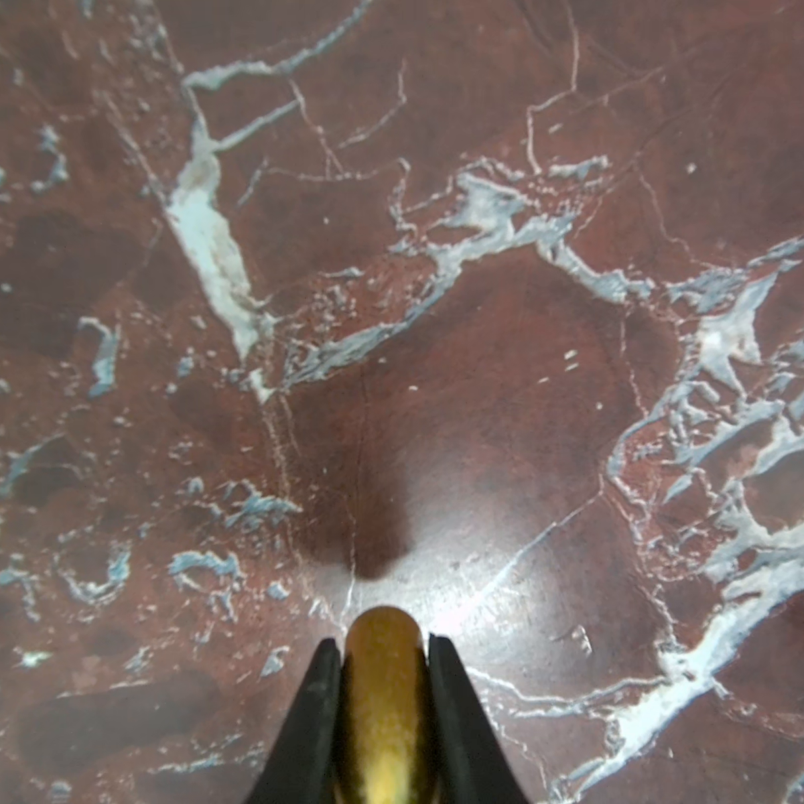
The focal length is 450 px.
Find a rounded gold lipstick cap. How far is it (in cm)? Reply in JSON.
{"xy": [381, 697], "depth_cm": 7.7}
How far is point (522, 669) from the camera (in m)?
0.125
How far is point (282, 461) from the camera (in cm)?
10.7
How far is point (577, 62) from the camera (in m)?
0.094
